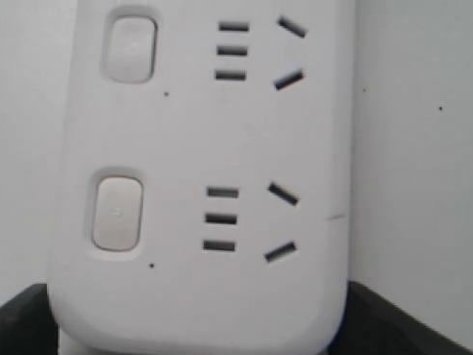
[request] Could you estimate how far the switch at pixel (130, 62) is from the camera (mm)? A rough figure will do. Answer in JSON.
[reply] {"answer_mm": 114}
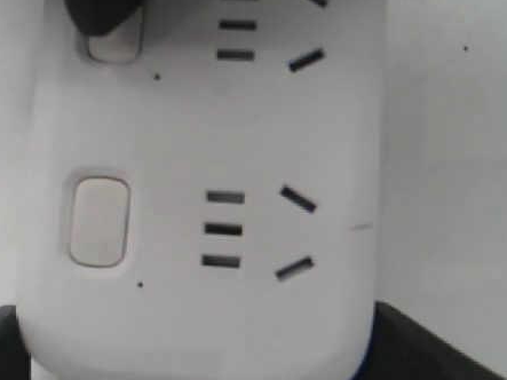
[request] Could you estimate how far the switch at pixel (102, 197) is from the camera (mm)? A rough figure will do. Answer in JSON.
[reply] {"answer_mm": 113}
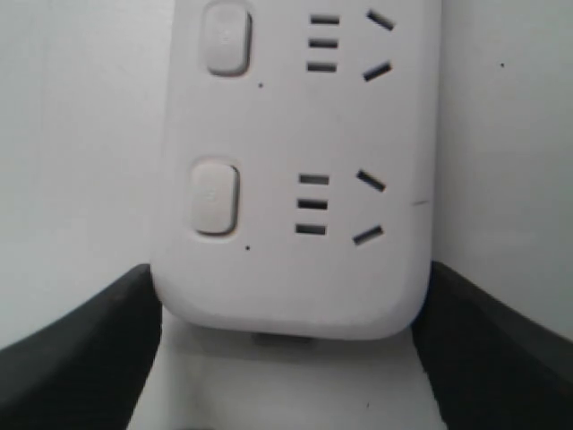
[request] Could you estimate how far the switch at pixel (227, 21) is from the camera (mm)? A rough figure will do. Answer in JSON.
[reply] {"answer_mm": 118}
